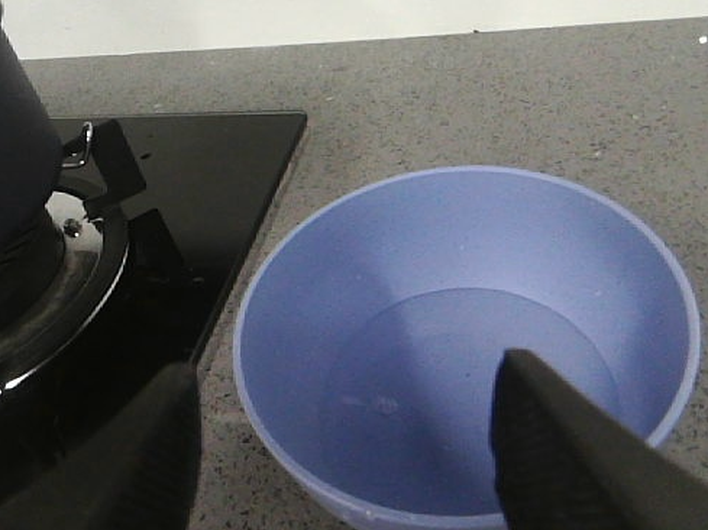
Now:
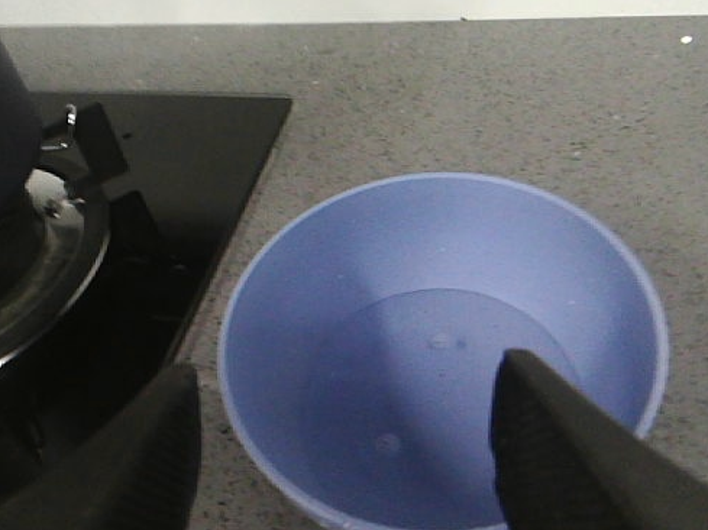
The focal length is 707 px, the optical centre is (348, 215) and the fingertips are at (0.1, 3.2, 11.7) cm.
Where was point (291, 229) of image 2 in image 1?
[303, 228]
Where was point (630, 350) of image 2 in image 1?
[662, 342]
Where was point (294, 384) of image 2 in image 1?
[314, 387]
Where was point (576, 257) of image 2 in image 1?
[603, 247]
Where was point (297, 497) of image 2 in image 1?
[315, 486]
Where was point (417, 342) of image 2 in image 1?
[440, 342]
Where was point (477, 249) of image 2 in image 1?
[498, 245]
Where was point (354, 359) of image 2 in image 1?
[376, 361]
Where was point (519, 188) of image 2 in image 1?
[538, 178]
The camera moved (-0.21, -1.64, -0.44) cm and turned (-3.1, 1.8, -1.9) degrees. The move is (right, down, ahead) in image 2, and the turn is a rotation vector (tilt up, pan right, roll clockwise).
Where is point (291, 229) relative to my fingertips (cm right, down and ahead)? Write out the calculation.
Same point in image 1: (303, 228)
Lens distortion: small
Corrected for the turn = (303, 228) rotated by (3.1, -1.8, 1.9) degrees = (281, 188)
Disparity in y = 188 - 229 = -41 px
Pixels from centre = 188 - 215 = -27 px
Depth = (focal length × move down - pixels from centre × move ahead) / disparity = (707 × (-1.64) - (-27) × (-0.44)) / (-41) = (-1159.48 - 11.88) / (-41) = -1171.36 / (-41) = 28.6 cm
Right of the camera = (x - centre x) × depth / focal length = (291 - 348) × 28.6 / 707 = -2.3 cm
Down from the camera = (y - centre y) × depth / focal length = (229 - 215) × 28.6 / 707 = 0.6 cm
Offset = (right, down, depth) - fingertips = (-2.3, 0.6, 28.6) - (0.1, 3.2, 11.7) = (-2.4, -2.6, 16.9) cm
Is that point where the fingertips would close? no
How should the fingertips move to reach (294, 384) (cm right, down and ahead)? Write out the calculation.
Same point in image 1: (314, 387)
Lens distortion: small
Corrected for the turn = (314, 387) rotated by (3.1, -1.8, 1.9) degrees = (287, 346)
Disparity in y = 346 - 384 = -38 px
Pixels from centre = 346 - 215 = 131 px
Depth = (focal length × move down - pixels from centre × move ahead) / disparity = (707 × (-1.64) - 131 × (-0.44)) / (-38) = (-1159.48 - (-57.64)) / (-38) = -1101.84 / (-38) = 29.0 cm
Right of the camera = (x - centre x) × depth / focal length = (294 - 348) × 29.0 / 707 = -2.2 cm
Down from the camera = (y - centre y) × depth / focal length = (384 - 215) × 29.0 / 707 = 6.9 cm
Offset = (right, down, depth) - fingertips = (-2.2, 6.9, 29.0) - (0.1, 3.2, 11.7) = (-2.3, 3.7, 17.3) cm
Is that point where the fingertips would close? no
